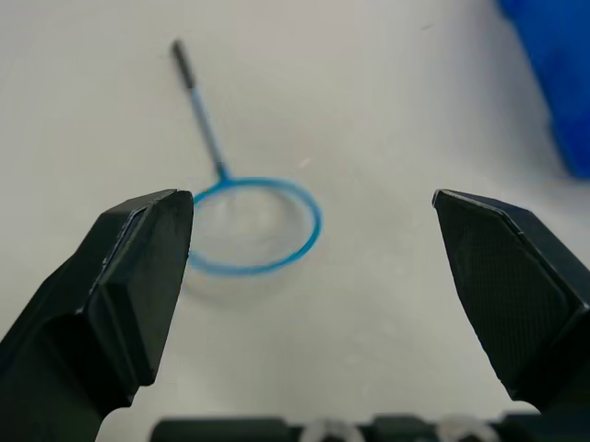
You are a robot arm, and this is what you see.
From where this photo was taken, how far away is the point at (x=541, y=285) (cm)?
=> Approx. 6.0 cm.
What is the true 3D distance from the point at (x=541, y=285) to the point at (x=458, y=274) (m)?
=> Approx. 0.027 m.
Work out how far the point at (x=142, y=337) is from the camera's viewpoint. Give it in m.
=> Approx. 0.064 m.
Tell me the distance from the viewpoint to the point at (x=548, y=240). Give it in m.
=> Approx. 0.065 m.
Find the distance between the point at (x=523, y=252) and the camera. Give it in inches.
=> Approx. 2.5 in.
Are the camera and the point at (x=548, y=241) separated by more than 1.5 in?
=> Yep.
